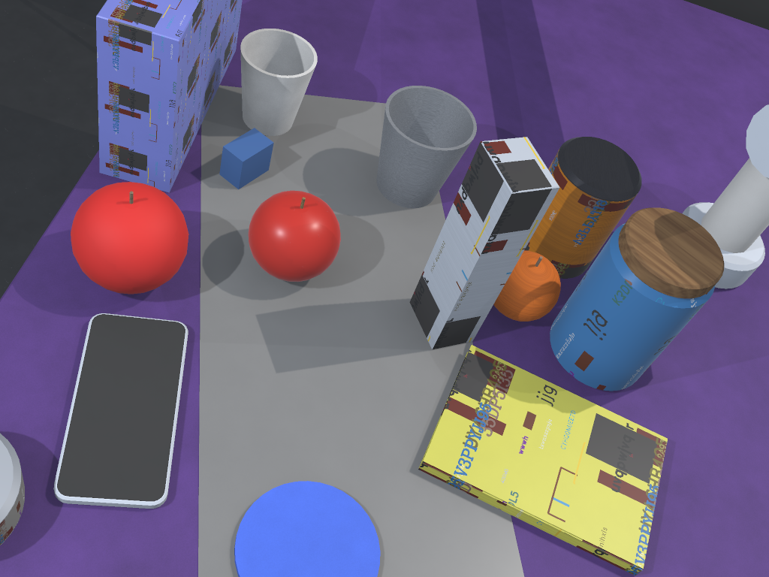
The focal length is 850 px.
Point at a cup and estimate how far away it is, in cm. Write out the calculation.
Pixel: (414, 161)
Edges: (419, 207), (434, 88)
Apparent size = √((434 − 419)² + (207 − 88)²) = 120 px
Actual size ≈ 10.5 cm
Depth = focal length × actual size / apparent size = 850 × 10.5 / 120 = 74.4 cm
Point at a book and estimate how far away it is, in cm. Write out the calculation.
Pixel: (549, 459)
Edges: (444, 407), (654, 508)
Apparent size = √((654 − 444)² + (508 − 407)²) = 233 px
Actual size ≈ 17.1 cm
Depth = focal length × actual size / apparent size = 850 × 17.1 / 233 = 62.4 cm
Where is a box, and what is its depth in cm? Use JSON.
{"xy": [158, 81], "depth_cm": 62.8}
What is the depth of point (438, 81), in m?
0.901
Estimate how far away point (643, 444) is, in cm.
66.0
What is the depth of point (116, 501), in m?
0.539
